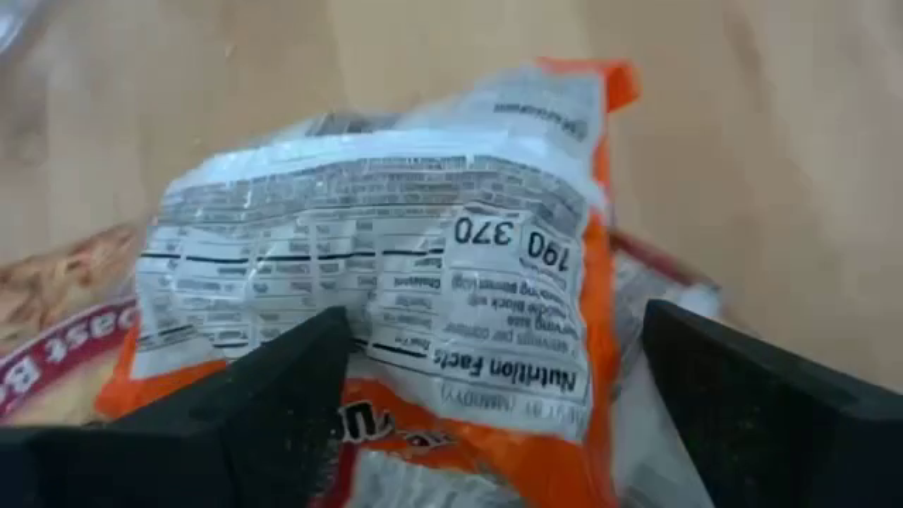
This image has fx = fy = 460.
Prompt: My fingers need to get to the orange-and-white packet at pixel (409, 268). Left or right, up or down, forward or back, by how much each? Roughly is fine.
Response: left 0.02 meters, up 0.02 meters, back 0.01 meters

